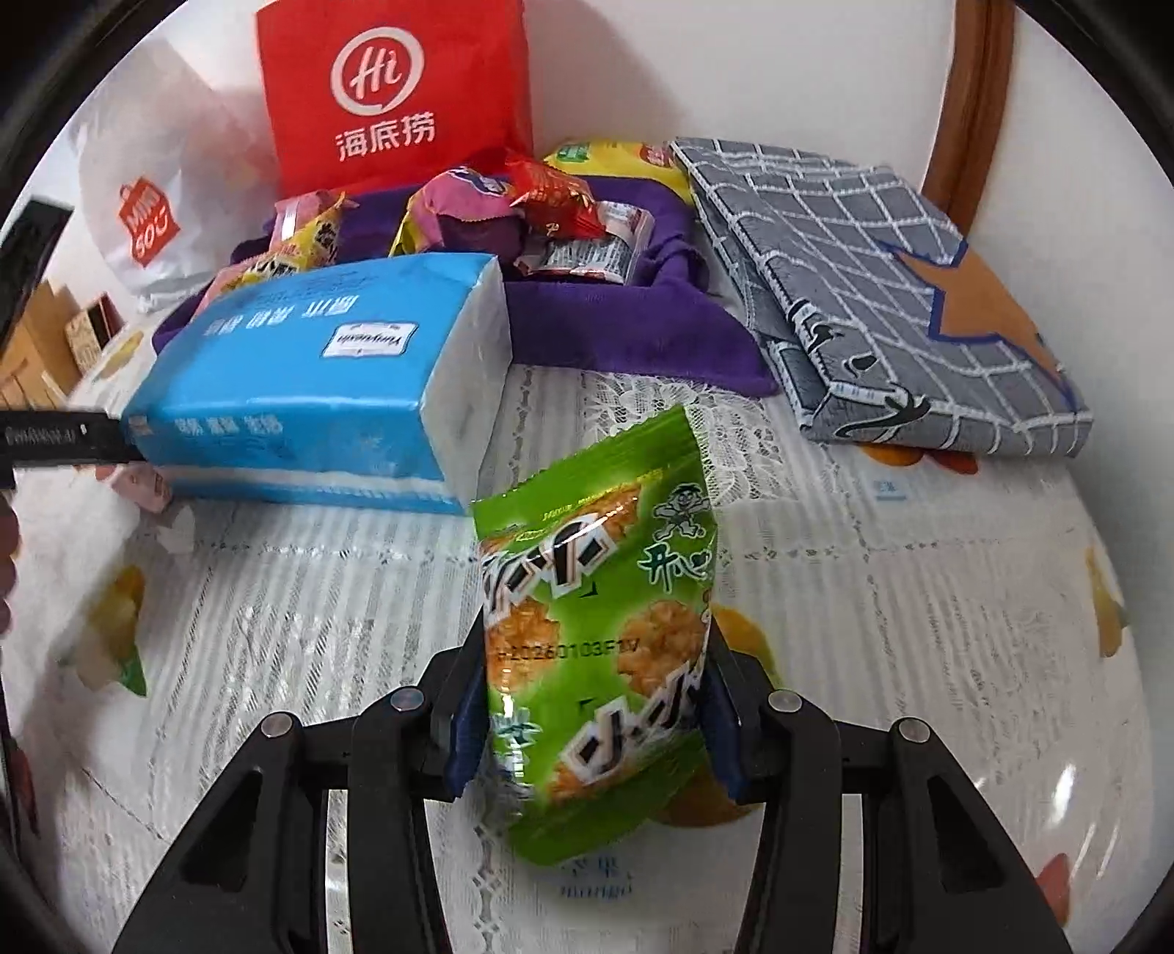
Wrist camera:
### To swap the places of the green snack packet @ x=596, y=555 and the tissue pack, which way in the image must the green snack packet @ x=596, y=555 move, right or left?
left

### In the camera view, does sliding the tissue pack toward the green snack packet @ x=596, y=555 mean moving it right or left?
right

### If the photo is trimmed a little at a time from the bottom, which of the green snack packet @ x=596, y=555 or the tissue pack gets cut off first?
the green snack packet

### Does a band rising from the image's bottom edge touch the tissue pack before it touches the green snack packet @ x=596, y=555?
no

